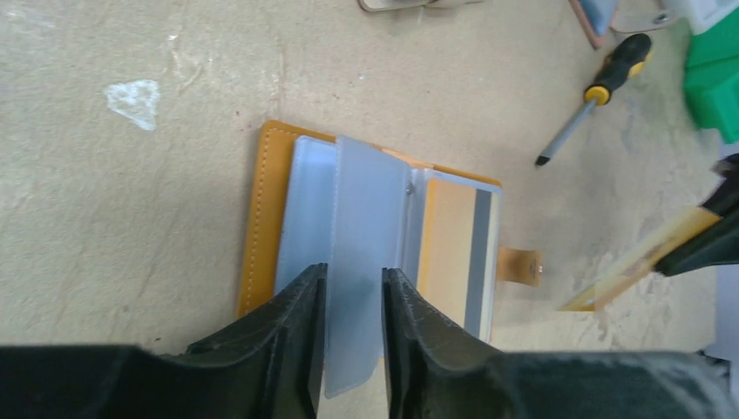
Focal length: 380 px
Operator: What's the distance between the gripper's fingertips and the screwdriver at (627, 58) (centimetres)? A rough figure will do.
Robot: approximately 33 cm
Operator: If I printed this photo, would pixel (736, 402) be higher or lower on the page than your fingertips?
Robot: lower
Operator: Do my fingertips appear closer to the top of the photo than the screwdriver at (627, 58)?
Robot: no
